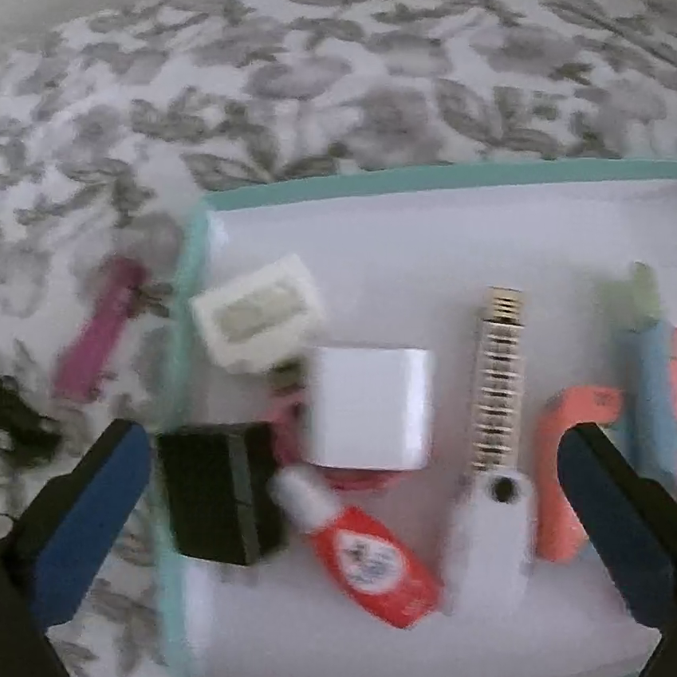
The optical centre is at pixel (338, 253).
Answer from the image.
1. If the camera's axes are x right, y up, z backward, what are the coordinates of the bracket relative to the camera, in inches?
[-6.6, -2.8, -7.7]
